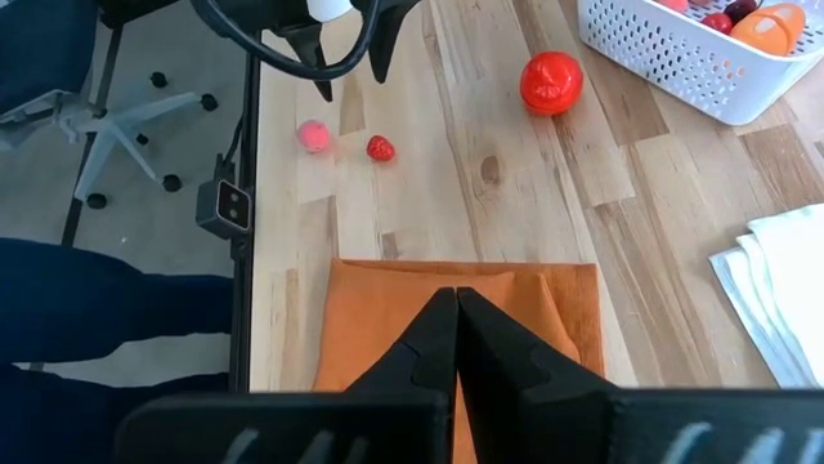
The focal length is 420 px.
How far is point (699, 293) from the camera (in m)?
0.30
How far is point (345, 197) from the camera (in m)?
0.42
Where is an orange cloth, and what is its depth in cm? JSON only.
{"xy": [379, 294], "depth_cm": 35.9}
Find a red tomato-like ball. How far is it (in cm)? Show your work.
Pixel: (554, 76)
Edge pixels: (551, 52), (551, 115)
Apparent size = 115 − 52 = 63 px
Physical size ≈ 5.3 cm
Distance from the camera = focal length × physical size ÷ apparent size = 420 × 5.3 ÷ 63 = 35.3 cm
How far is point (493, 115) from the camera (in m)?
0.41
